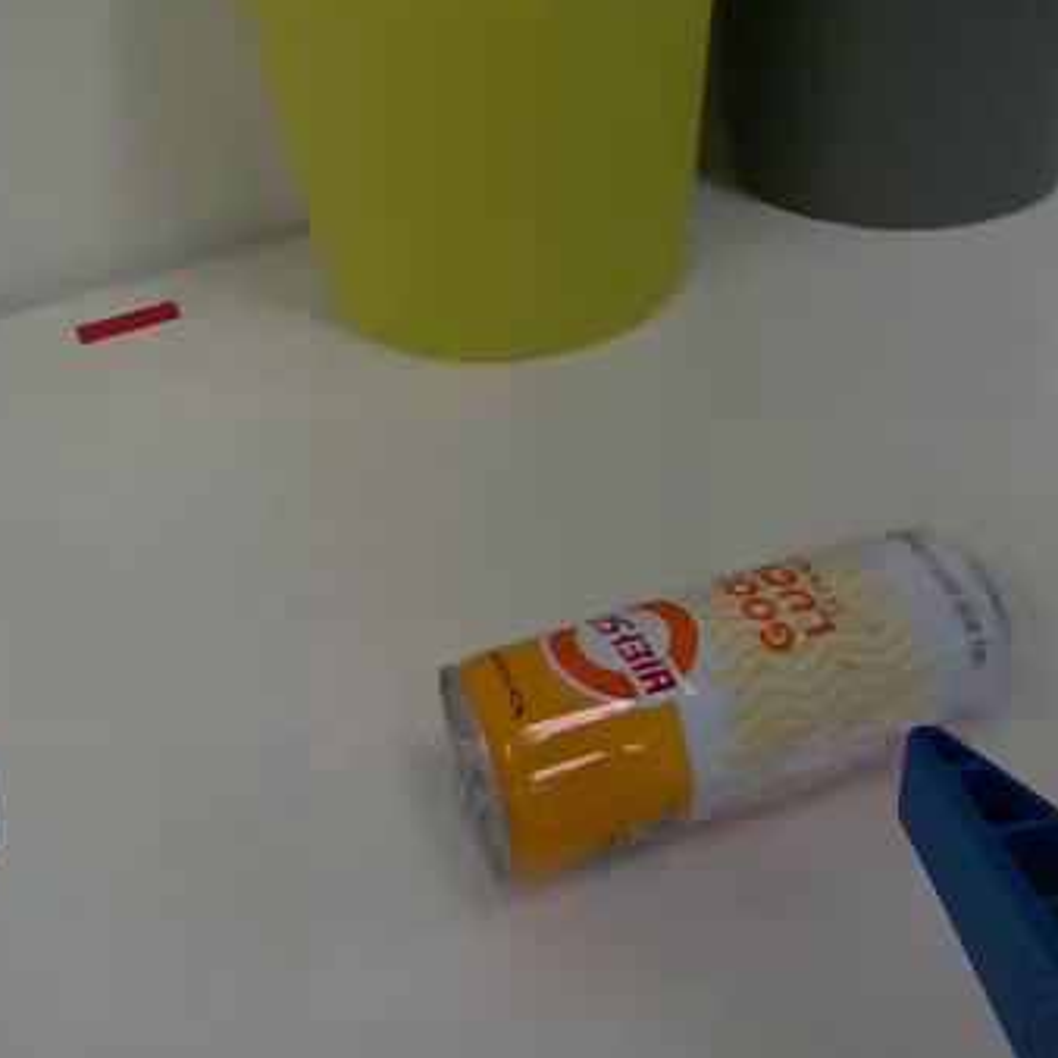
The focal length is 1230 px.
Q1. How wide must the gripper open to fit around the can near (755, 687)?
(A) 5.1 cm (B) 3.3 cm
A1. A

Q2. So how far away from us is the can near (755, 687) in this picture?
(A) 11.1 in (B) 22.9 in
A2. A

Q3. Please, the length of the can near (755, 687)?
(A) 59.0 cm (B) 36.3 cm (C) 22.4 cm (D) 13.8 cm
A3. D

